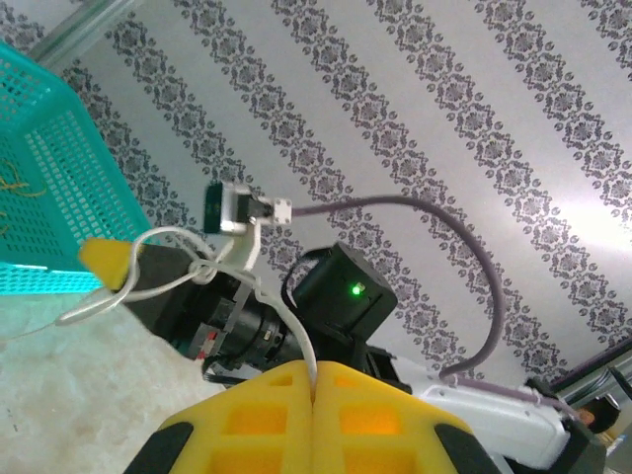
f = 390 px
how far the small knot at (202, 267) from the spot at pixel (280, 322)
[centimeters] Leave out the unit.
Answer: 7.8
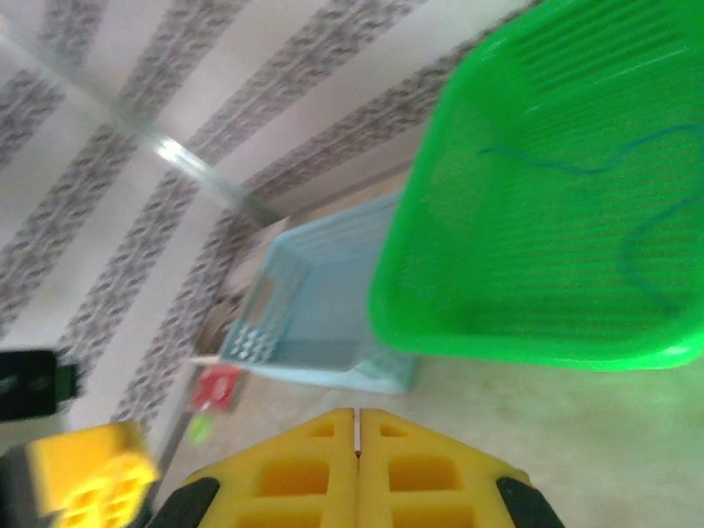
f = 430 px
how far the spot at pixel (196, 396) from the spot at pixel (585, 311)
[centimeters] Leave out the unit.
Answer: 64.6
